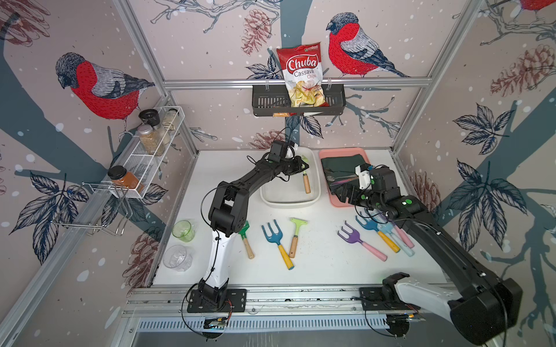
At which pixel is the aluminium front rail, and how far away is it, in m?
(262, 302), 0.757 m
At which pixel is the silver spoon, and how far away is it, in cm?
(330, 178), 106.9 cm
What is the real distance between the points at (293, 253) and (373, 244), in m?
0.339
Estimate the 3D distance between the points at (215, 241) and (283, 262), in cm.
33.9
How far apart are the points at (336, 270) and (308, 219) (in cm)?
23.7
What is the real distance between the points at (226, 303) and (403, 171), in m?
1.082
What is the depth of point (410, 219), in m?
0.512
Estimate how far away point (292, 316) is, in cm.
72.5
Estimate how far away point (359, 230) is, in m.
0.915
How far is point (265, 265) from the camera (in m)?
0.828
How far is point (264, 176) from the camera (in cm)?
70.7
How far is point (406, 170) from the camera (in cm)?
117.9
